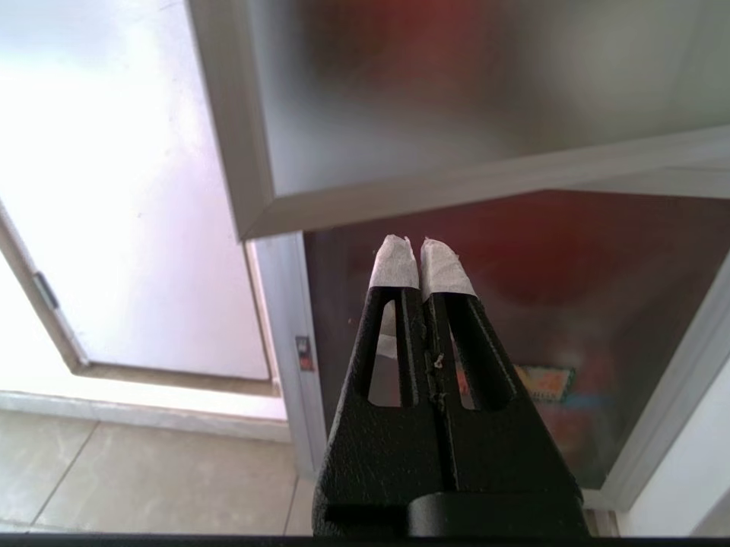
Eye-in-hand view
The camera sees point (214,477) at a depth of 124.5 centimeters.
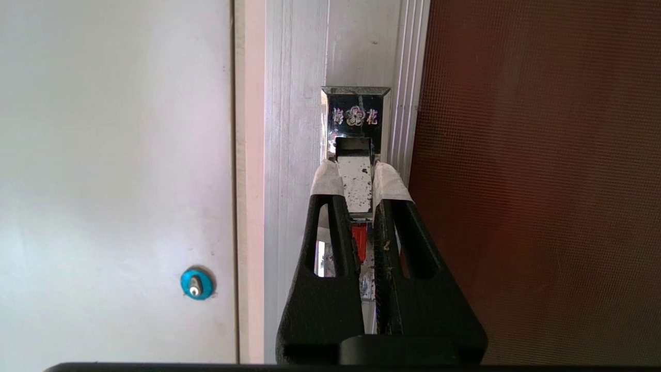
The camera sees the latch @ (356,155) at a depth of 14.0 centimeters.
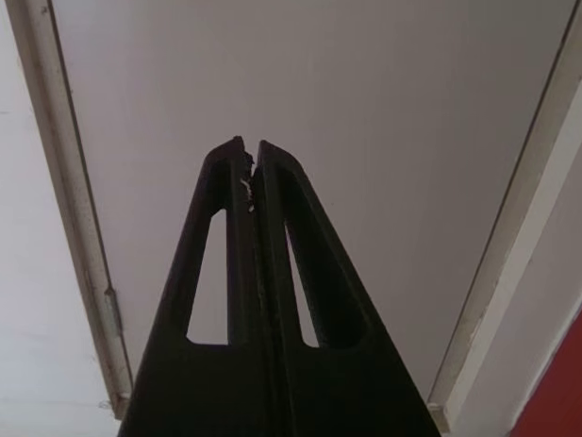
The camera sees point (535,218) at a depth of 78.0 centimeters.
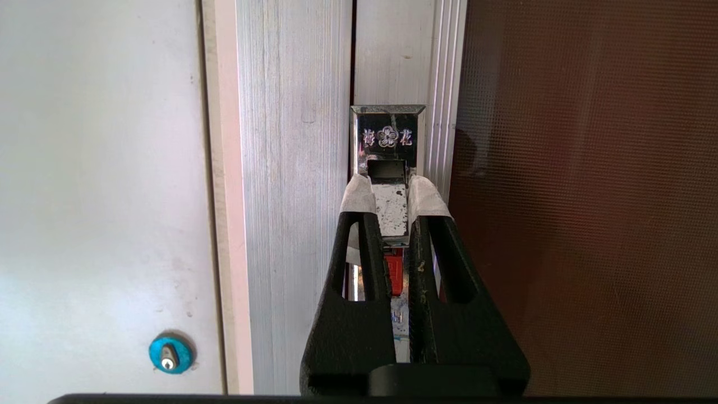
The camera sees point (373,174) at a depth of 14.8 centimeters.
